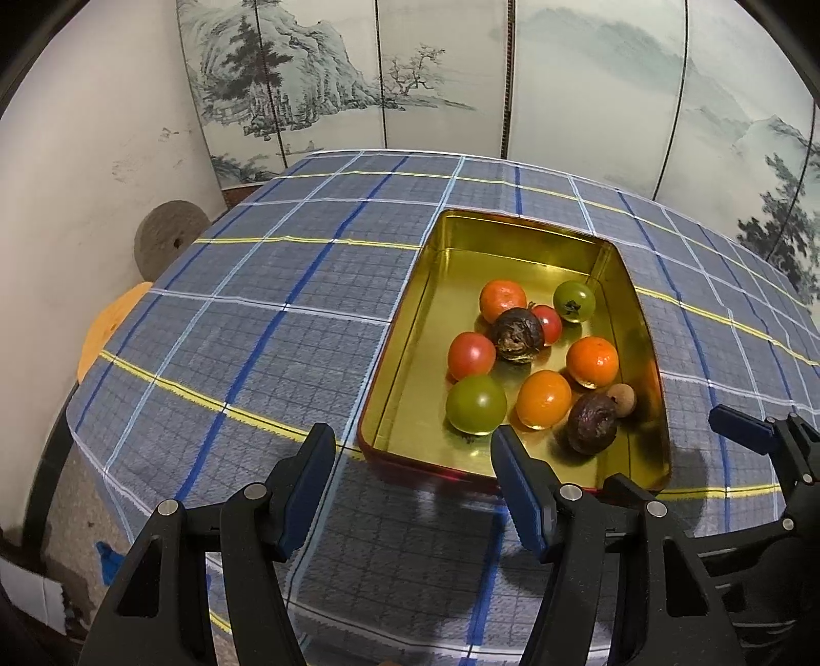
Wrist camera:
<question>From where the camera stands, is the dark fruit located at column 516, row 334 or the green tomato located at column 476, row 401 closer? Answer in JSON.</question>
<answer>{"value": "green tomato"}</answer>
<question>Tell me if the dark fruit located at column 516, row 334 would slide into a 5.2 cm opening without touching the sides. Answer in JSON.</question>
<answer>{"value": true}</answer>
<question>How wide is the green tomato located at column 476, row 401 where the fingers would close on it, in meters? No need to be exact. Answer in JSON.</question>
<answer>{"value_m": 0.04}</answer>
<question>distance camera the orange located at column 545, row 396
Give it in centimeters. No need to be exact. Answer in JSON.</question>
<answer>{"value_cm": 17}</answer>
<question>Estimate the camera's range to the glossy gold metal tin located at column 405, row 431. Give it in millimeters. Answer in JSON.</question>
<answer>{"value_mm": 198}</answer>
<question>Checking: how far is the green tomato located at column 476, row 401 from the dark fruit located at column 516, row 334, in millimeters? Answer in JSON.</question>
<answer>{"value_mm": 59}</answer>
